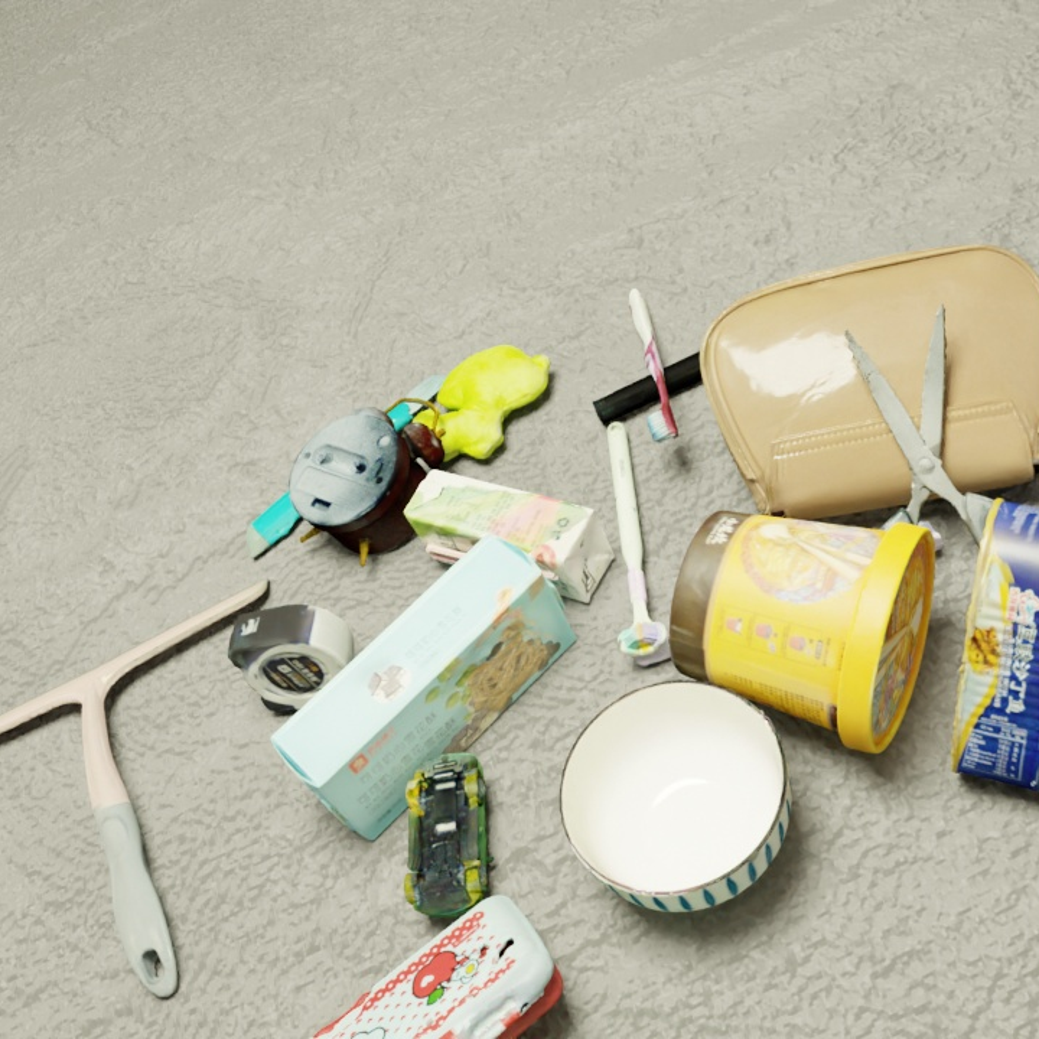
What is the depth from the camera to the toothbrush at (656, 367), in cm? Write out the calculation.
Edge pixels: (632, 288), (666, 439)
Actual size parallel to the image plane ≈ 10.4 cm
Size in pixels = √((666 − 632)² + (439 − 288)²) = 155 px
Focal length ≈ 1320 px
Depth = focal length × actual size ÷ size in pixels = 1320 × 10.4 ÷ 155 = 88.6 cm
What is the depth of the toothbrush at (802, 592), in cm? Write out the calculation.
Edge pixels: (673, 592), (930, 614)
Actual size parallel to the image plane ≈ 14.9 cm
Size in pixels = √((930 − 673)² + (614 − 592)²) = 258 px
Depth = focal length × actual size ÷ size in pixels = 1320 × 14.9 ÷ 258 = 76.2 cm
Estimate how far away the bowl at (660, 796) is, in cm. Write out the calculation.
Edge pixels: (677, 679), (677, 913)
Actual size parallel to the image plane ≈ 12.0 cm
Size in pixels = 913 − 679 = 234 px
Depth = focal length × actual size ÷ size in pixels = 1320 × 12.0 ÷ 234 = 67.7 cm
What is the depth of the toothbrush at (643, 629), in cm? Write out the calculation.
Edge pixels: (624, 423), (646, 666)
Actual size parallel to the image plane ≈ 15.0 cm
Size in pixels = √((646 − 624)² + (666 − 423)²) = 244 px
Depth = focal length × actual size ÷ size in pixels = 1320 × 15.0 ÷ 244 = 81.1 cm
